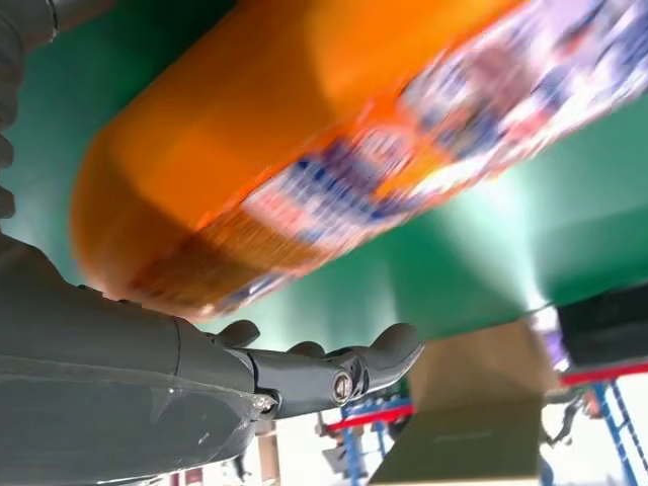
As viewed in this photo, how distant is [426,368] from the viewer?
2.387 ft

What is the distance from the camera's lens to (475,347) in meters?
0.699

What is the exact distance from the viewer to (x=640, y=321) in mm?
575

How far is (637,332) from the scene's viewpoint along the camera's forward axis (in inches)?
22.62

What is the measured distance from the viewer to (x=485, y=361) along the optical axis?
685mm

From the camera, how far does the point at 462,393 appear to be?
68.5 cm

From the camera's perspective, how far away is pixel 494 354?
0.682 metres
